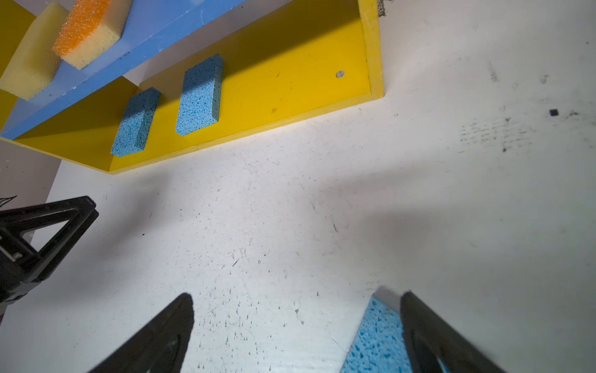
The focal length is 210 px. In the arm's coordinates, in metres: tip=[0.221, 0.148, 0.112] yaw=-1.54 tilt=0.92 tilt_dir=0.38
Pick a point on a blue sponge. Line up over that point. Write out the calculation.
Blue sponge: at (201, 88)
Going straight down, the gripper lands at: (347, 290)
Error right in the image ≈ -0.199 m
Error up in the image ≈ 0.263 m
Image right, in the arm's axes = (cos(yaw), sin(yaw)) = (cos(-1.54), sin(-1.54)) = (0.031, -1.000)
Image up, in the arm's axes = (-sin(yaw), cos(yaw)) = (1.000, 0.031)
Move = error right × image right + error up × image up = -0.199 × (0.031, -1.000) + 0.263 × (1.000, 0.031) = (0.257, 0.207) m
Target = tip + move = (0.221, 0.148) + (0.257, 0.207) = (0.478, 0.355) m
Length of the move = √(0.257² + 0.207²) = 0.330 m
Lined up to begin with (within 0.02 m)? 0.330 ≥ 0.02, so no
